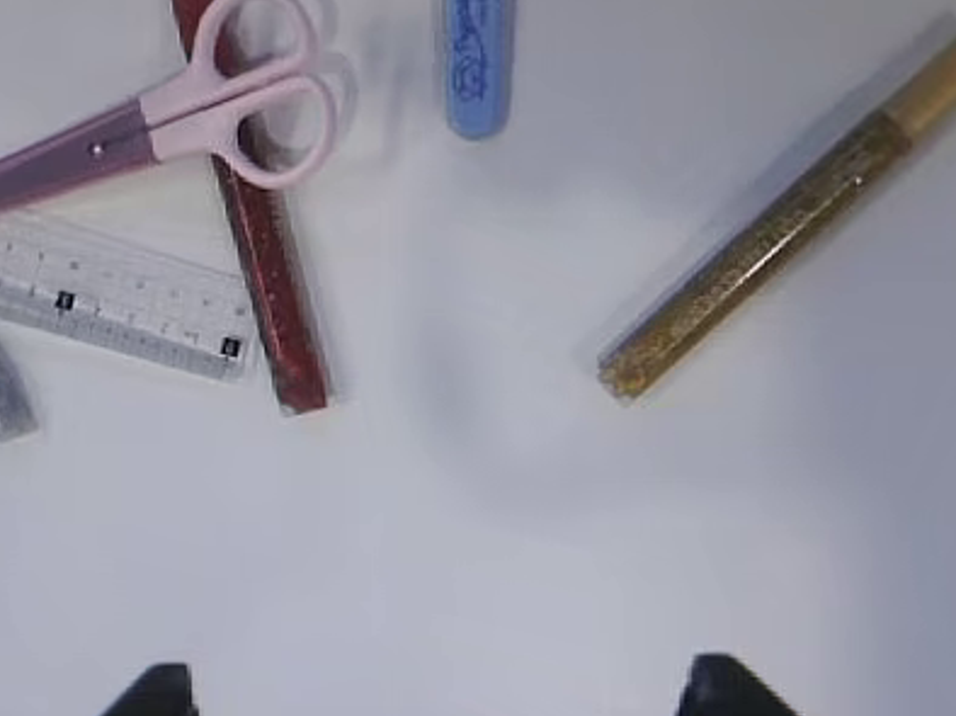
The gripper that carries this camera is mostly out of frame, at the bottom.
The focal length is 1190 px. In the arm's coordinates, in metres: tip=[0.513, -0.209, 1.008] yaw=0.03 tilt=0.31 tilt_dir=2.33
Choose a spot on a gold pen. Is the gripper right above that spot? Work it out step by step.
Gold pen: pixel (881, 139)
Where the gripper would land: (578, 383)
Offset right in the image ≈ 0.074 m
Offset up in the image ≈ 0.066 m
Image right, in the arm's axes = (cos(yaw), sin(yaw)) = (cos(0.03), sin(0.03)) = (1.000, 0.030)
Image up, in the arm's axes = (-sin(yaw), cos(yaw)) = (-0.030, 1.000)
Move = offset right · image right + offset up · image up = 0.074 · (1.000, 0.030) + 0.066 · (-0.030, 1.000) = (0.072, 0.068) m
Target = tip + move = (0.513, -0.209) + (0.072, 0.068) = (0.585, -0.141) m
Distance to move = √(0.072² + 0.068²) = 0.099 m
Lined up (within 0.02 m)? 0.099 ≥ 0.02, so no
